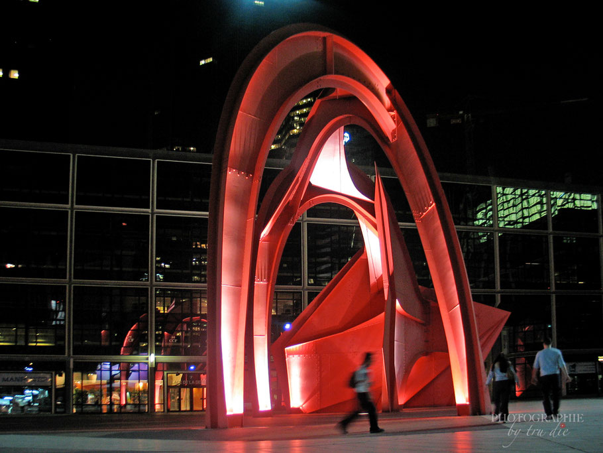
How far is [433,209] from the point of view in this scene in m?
16.6

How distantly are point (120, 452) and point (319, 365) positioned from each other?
12.2 m

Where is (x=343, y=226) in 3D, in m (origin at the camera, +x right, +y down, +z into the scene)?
(2.32, 0.00, 40.28)

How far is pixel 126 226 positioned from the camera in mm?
36344

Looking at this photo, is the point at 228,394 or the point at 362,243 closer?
the point at 228,394

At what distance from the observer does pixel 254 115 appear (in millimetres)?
13945

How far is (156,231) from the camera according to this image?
1449 inches

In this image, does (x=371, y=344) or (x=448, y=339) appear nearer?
(x=448, y=339)

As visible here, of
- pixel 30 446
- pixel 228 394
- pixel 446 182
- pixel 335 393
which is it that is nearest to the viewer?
pixel 30 446

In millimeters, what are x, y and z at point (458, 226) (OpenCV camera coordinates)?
(8986, 0, 41969)

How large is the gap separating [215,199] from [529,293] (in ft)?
110

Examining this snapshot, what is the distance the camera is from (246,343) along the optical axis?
19000 millimetres

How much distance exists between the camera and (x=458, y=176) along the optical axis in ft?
140

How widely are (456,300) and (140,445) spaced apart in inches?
346

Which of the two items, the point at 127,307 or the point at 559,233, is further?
the point at 559,233

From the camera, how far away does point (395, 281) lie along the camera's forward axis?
66.3ft

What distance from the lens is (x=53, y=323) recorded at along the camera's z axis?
34844 mm

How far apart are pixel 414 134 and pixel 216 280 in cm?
643

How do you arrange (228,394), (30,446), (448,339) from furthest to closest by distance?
(448,339), (228,394), (30,446)

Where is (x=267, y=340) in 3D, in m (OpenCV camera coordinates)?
(-0.87, 2.92, 18.75)

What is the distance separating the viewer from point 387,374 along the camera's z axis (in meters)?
19.5

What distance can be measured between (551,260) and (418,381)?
25335mm

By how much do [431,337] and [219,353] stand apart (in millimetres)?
9970
